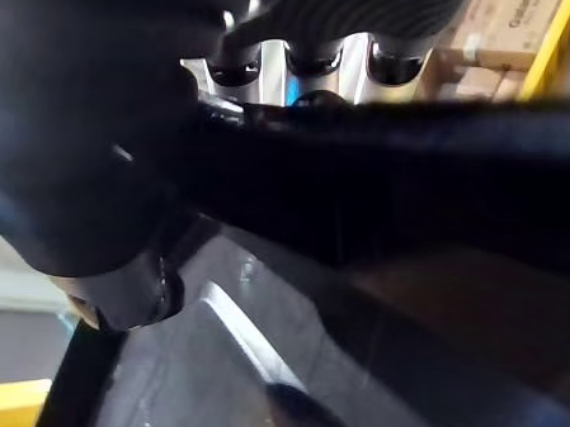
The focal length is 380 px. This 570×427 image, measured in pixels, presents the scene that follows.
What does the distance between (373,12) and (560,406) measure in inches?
2.68

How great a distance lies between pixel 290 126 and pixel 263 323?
51 millimetres

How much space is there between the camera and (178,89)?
53 mm

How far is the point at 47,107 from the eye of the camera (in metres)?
0.05

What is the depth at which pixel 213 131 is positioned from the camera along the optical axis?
7.4cm

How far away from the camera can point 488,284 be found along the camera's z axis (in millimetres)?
69

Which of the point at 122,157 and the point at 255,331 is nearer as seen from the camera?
the point at 122,157

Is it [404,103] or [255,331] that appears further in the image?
[255,331]

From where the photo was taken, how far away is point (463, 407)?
67mm

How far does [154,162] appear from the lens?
5.8 centimetres

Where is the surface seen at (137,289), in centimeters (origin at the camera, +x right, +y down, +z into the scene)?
(-3.2, 1.6, 8.0)

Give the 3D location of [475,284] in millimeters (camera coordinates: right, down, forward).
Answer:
(33, 13, 70)

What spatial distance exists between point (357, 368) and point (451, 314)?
0.02 meters

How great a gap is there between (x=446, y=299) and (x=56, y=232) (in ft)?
0.23

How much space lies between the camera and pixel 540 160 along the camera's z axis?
6.3 centimetres

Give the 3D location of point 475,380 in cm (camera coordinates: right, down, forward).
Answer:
(3.3, 2.9, 6.7)

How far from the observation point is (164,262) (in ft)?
0.28

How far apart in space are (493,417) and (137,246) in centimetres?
6.8

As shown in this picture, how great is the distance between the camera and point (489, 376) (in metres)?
0.07

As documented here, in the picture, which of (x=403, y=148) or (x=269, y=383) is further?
(x=269, y=383)

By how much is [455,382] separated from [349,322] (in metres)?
0.02
